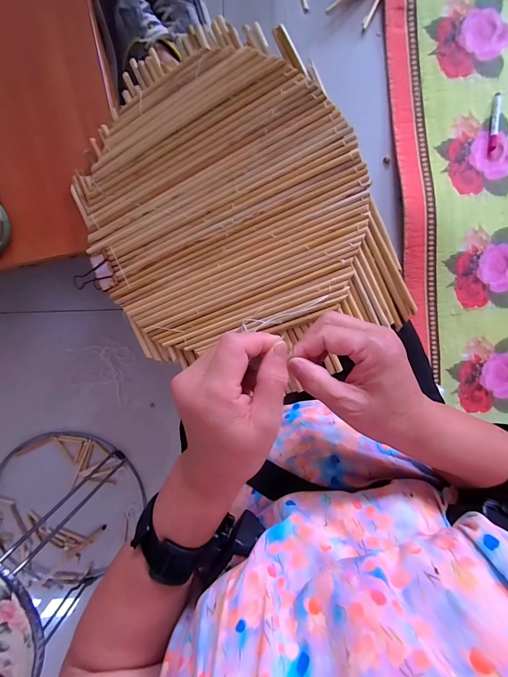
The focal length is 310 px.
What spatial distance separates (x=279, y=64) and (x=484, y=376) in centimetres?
68.3

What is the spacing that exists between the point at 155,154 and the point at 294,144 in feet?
0.552

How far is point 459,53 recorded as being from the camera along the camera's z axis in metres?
0.609

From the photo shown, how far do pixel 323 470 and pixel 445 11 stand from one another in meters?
0.889

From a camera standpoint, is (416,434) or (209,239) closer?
(416,434)

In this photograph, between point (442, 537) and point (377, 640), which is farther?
point (442, 537)

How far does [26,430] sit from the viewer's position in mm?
698

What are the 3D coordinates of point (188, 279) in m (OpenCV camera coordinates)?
(-0.083, -0.075, 0.388)

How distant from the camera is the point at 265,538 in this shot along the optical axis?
0.768 feet

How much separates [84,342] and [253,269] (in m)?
0.501

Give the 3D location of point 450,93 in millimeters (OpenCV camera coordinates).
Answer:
(393, -492, 618)

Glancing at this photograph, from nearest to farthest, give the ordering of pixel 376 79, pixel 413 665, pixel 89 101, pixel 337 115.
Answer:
pixel 413 665 < pixel 337 115 < pixel 89 101 < pixel 376 79

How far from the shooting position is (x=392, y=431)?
22.2cm

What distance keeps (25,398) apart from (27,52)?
642mm

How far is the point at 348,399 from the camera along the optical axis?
0.218 metres

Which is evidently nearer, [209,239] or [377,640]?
[377,640]

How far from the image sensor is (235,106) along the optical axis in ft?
1.133

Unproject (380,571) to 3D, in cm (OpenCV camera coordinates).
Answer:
(7.7, 14.1, 18.7)

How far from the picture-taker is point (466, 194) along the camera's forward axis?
62.4 cm

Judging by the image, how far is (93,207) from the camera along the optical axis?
0.407 m

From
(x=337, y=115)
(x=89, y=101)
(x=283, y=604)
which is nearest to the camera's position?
(x=283, y=604)

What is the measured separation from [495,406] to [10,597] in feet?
2.932

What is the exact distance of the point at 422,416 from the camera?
0.724 ft
